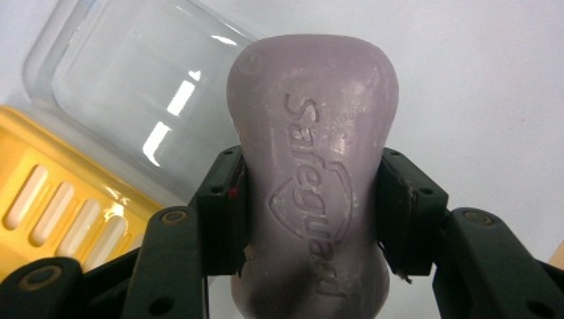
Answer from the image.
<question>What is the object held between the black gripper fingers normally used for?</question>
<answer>Washing hands and body.</answer>
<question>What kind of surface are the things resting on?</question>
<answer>They are on a plain, whitish surface.</answer>
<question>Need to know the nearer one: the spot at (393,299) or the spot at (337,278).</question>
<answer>the spot at (337,278)</answer>
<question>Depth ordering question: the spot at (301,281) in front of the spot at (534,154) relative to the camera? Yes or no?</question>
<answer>yes</answer>
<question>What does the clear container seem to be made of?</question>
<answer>It seems to be made of transparent plastic.</answer>
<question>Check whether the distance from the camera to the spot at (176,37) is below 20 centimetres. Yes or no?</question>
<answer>yes</answer>
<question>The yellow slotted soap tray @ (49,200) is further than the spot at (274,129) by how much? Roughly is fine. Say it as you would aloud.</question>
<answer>nine centimetres</answer>
